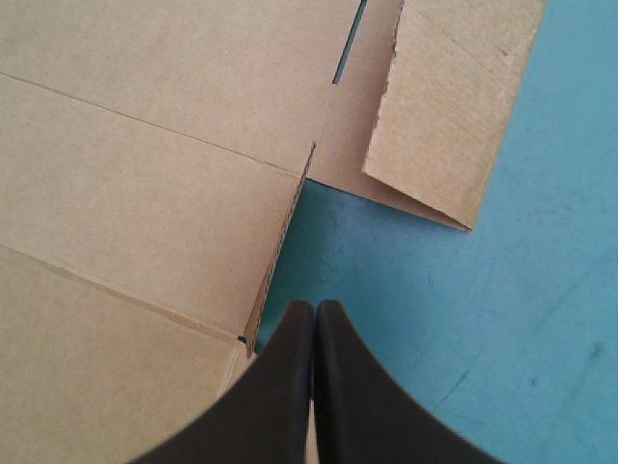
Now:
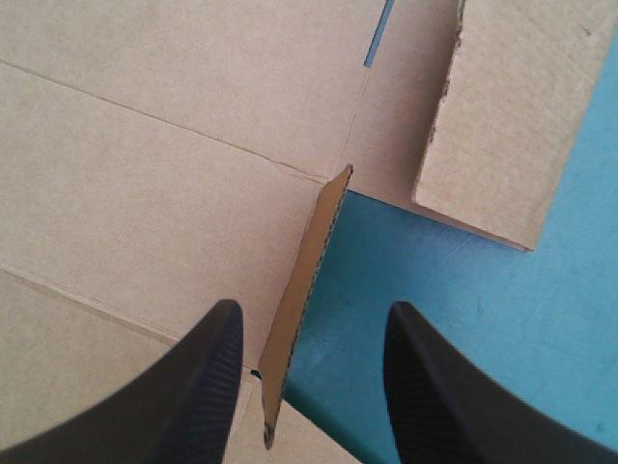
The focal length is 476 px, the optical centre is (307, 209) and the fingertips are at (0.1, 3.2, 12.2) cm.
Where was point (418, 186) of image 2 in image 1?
[366, 160]
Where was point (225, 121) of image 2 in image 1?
[219, 129]
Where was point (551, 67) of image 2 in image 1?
[474, 78]
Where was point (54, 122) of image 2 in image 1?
[77, 132]
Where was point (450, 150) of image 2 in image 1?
[391, 135]
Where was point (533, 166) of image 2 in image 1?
[464, 156]
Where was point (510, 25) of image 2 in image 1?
[436, 44]
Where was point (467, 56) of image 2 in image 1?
[402, 65]
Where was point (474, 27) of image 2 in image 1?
[406, 43]
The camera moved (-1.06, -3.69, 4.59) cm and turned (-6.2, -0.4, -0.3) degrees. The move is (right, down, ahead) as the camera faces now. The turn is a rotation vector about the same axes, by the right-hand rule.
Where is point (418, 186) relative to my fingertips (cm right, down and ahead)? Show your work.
Same point in image 1: (366, 160)
Lens distortion: small
Without the rotation = (366, 160) rotated by (6.2, 0.4, 0.3) degrees = (371, 107)
Parallax in y = 107 - 186 = -79 px
Pixels from centre = 107 - 209 = -102 px
Depth = (focal length * move down - pixels from centre * move ahead) / parallax = (476 * (-3.69) - (-102) * 4.59) / (-79) = (-1756.44 - (-468.18)) / (-79) = -1288.26 / (-79) = 16.3 cm
Right of the camera = (x - centre x) * depth / focal length = (418 - 307) * 16.3 / 476 = 3.8 cm
Down from the camera = (y - centre y) * depth / focal length = (186 - 209) * 16.3 / 476 = -0.8 cm
From the fingertips = (right, down, depth) - fingertips = (3.8, -0.8, 16.3) - (0.1, 3.2, 12.2) = (3.7, -4.0, 4.1) cm
Between the fingers? no
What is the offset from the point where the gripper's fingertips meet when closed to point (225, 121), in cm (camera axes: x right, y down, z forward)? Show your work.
Same point in image 1: (219, 129)
Lens distortion: small
Without the rotation = (219, 129) rotated by (6.2, 0.4, 0.3) degrees = (221, 75)
Parallax in y = 75 - 121 = -46 px
Pixels from centre = 75 - 209 = -134 px
Depth = (focal length * move down - pixels from centre * move ahead) / parallax = (476 * (-3.69) - (-134) * 4.59) / (-46) = (-1756.44 - (-615.06)) / (-46) = -1141.38 / (-46) = 24.8 cm
Right of the camera = (x - centre x) * depth / focal length = (225 - 307) * 24.8 / 476 = -4.3 cm
Down from the camera = (y - centre y) * depth / focal length = (121 - 209) * 24.8 / 476 = -4.6 cm
From the fingertips = (right, down, depth) - fingertips = (-4.3, -4.6, 24.8) - (0.1, 3.2, 12.2) = (-4.4, -7.8, 12.6) cm
Between the fingers? no
